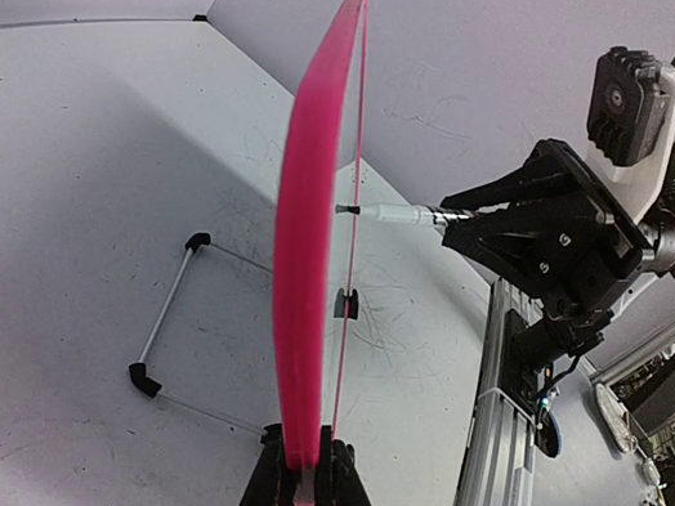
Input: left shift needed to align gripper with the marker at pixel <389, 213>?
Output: No.
